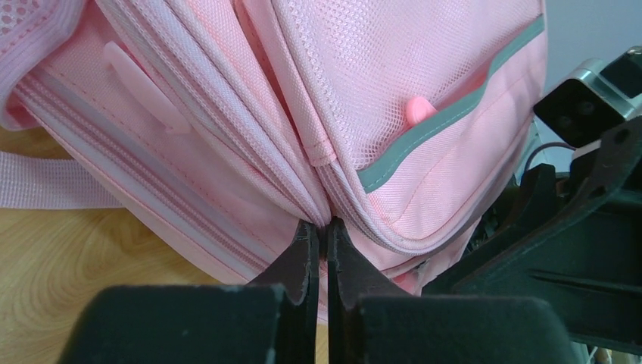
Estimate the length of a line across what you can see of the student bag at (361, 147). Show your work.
Actual span ≈ 24.6 cm
Edge pixels: (64, 147), (523, 147)
Span in the image = 523 − 64 = 459 px
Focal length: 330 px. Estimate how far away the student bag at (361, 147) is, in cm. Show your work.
Depth = focal length × actual span ÷ span in the image = 330 × 24.6 ÷ 459 = 17.7 cm
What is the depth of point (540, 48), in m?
0.23
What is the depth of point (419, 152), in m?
0.14
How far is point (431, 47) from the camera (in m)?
0.15
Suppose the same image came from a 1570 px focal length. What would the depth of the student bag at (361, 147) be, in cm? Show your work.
Depth = focal length × actual span ÷ span in the image = 1570 × 24.6 ÷ 459 = 84.1 cm
